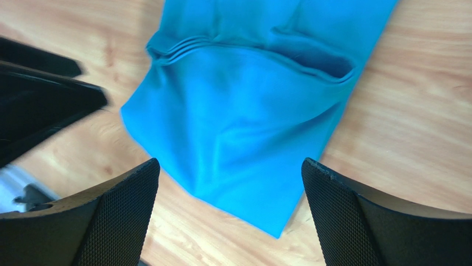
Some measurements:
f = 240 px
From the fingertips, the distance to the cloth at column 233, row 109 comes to 8.9 centimetres.
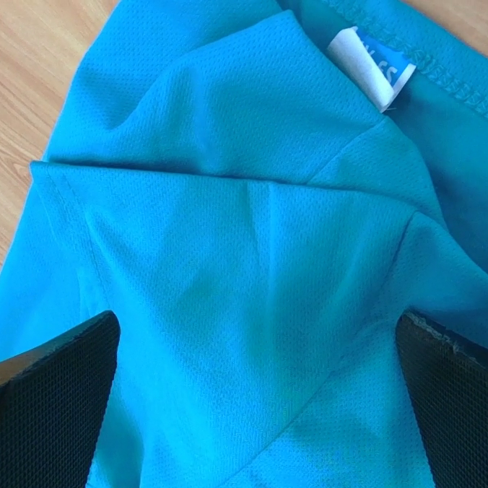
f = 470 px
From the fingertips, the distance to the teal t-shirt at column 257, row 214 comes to 3.1 centimetres.
